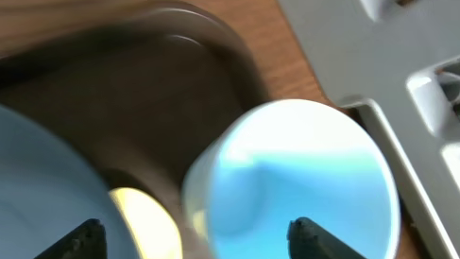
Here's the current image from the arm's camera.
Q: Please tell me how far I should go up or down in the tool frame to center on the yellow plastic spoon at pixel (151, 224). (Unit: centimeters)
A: down: 5.5 cm
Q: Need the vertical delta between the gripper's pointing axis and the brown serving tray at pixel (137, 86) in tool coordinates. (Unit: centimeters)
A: up: 1.1 cm
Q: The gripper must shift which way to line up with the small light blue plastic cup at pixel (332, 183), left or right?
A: right
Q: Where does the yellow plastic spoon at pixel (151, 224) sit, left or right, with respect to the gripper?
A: left
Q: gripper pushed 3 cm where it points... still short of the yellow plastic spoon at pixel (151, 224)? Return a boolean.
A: true
